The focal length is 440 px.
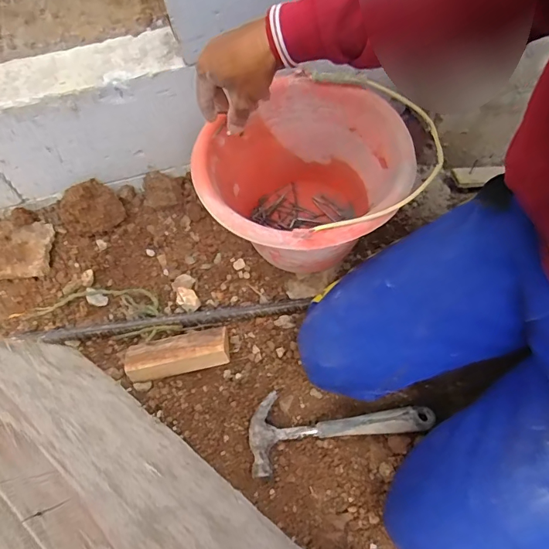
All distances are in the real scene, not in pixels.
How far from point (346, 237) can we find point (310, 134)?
0.26m

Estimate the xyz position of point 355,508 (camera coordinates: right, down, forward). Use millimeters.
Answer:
(104, 301, 571)

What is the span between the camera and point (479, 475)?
452 mm

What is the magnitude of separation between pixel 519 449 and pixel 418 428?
0.573 ft

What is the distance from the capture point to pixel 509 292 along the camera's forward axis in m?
0.47

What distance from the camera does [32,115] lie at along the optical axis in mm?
626

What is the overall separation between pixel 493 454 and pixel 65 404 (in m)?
0.47

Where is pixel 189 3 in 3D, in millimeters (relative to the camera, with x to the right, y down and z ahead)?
(-108, -341, 558)

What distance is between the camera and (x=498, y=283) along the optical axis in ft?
1.57

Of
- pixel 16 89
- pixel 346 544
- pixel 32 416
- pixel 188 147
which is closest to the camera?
pixel 32 416

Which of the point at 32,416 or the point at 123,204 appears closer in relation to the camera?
the point at 32,416

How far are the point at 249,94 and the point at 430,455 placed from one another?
451 millimetres

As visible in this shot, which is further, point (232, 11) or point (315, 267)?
point (315, 267)

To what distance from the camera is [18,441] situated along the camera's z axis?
0.39 m

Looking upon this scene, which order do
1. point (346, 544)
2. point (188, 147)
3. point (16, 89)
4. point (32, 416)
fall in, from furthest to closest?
point (188, 147) > point (16, 89) > point (346, 544) > point (32, 416)

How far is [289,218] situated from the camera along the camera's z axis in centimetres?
77.8

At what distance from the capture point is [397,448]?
615 millimetres

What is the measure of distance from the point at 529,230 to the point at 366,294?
189 mm

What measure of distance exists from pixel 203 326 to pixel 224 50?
1.335ft

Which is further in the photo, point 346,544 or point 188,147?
point 188,147

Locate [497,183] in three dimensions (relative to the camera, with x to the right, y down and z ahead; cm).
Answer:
(23.6, -9.6, 46.9)

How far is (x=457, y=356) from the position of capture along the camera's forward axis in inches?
20.80

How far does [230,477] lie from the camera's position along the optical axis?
588mm
